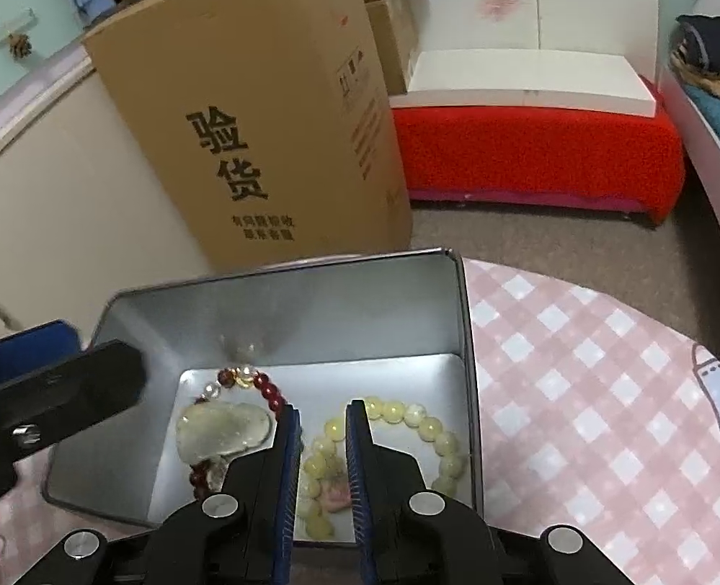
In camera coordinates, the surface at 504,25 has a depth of 43.1 inches.
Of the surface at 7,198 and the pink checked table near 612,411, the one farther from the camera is the surface at 7,198.
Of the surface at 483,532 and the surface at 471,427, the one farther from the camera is the surface at 471,427.
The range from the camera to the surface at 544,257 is 44.3 inches.
